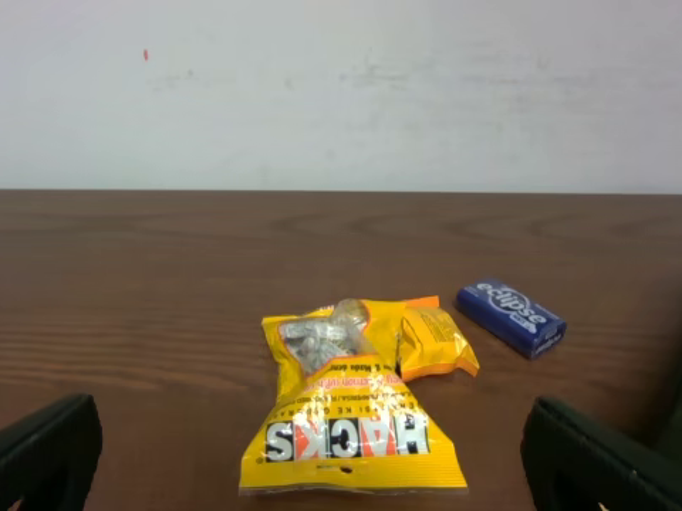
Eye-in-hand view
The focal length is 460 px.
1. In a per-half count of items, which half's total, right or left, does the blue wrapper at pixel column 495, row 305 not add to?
left
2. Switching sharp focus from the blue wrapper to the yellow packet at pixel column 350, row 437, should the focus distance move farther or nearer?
nearer
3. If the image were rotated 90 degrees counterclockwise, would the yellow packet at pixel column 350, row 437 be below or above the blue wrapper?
below
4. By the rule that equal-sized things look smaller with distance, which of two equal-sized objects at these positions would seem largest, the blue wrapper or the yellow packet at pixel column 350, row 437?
the yellow packet
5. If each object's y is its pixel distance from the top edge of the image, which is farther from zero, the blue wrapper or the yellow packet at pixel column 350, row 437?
the yellow packet
